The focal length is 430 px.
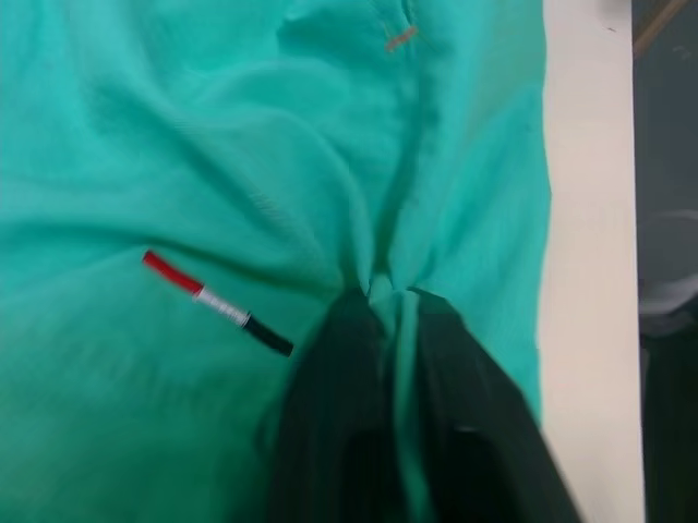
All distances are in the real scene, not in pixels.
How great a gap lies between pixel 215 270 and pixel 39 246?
0.130ft

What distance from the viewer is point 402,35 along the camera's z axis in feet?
0.360

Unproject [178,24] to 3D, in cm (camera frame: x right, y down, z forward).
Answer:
(-4.6, -6.3, 11.1)

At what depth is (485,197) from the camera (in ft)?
0.335

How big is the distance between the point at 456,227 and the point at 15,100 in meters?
0.113

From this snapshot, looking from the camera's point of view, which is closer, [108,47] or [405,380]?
[405,380]

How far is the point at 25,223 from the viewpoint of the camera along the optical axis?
0.093m

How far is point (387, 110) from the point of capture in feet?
0.355

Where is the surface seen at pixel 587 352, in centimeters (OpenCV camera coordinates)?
(6.0, 2.3, 10.9)

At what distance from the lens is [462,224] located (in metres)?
0.100

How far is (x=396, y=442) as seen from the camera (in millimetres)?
68

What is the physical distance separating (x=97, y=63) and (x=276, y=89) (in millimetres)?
44

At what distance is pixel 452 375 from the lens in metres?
0.066

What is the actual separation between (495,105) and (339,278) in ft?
0.195

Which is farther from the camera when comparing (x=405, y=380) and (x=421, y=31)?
(x=421, y=31)

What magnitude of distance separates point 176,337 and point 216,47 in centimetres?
7.5

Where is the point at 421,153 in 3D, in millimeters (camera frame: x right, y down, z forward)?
(16, -26, 102)

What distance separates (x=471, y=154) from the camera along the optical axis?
10.4 centimetres

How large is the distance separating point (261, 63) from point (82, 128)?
4.7 centimetres

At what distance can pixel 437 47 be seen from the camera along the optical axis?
0.356 ft
